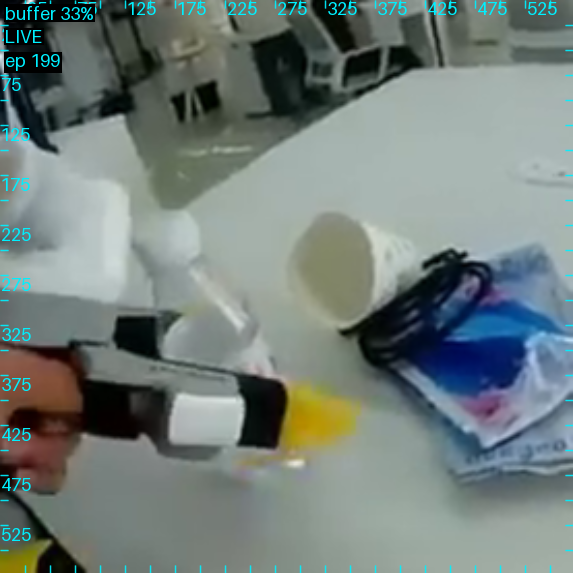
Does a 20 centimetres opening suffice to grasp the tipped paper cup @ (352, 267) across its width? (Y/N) Y
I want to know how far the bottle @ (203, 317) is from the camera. 26.0 centimetres
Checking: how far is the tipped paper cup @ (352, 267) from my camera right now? 34.3 centimetres
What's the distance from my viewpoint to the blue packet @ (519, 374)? 28.9 centimetres
